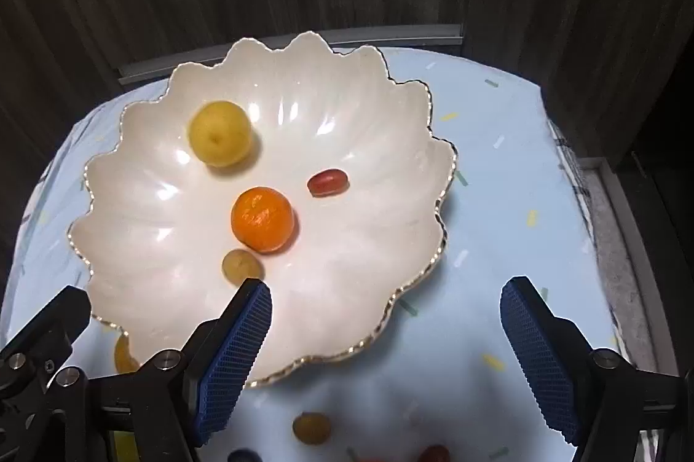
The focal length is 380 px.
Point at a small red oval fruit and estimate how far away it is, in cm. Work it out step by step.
Position in the image: (326, 183)
Opposite edges: (308, 187), (347, 177)
Size in pixels = √((347 − 308)² + (187 − 177)²) = 40 px
Physical size ≈ 3.1 cm
Depth = focal length × physical size / size in pixels = 380 × 3.1 / 40 = 29.4 cm
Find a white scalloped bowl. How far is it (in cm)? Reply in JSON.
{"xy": [152, 239], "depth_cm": 26.2}
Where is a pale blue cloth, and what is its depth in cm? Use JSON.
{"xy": [442, 377], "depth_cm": 21.0}
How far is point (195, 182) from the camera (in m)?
0.298
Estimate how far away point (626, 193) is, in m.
0.707
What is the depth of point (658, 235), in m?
0.600
